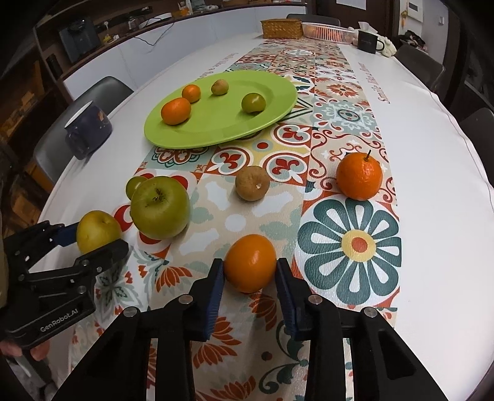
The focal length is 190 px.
[request] Can you estimate how wide the brown fruit at x=253, y=180 actually is in inches?
[reply] The brown fruit at x=253, y=180 is approximately 1.0 inches in width.
[request] How do the green-brown round fruit at x=253, y=102 and the green apple at x=160, y=204 compare, which is closer to the camera?
[reply] Of the two, the green-brown round fruit at x=253, y=102 and the green apple at x=160, y=204, the one nearest the camera is the green apple.
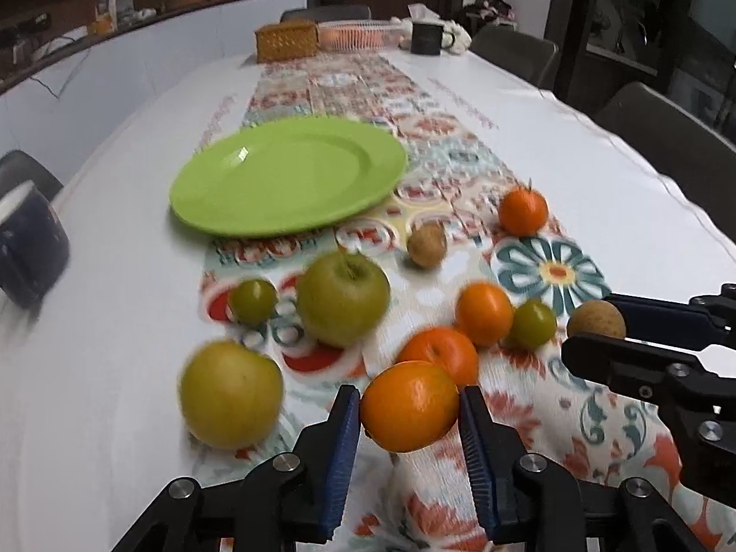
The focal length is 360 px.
[request] Can you estimate how wide the orange at x=411, y=402 actually is in inches?
[reply] The orange at x=411, y=402 is approximately 1.4 inches in width.
[request] How do the orange at x=411, y=402 and the white basket compare, which is closer to the camera?
[reply] Of the two, the orange at x=411, y=402 and the white basket, the one nearest the camera is the orange.
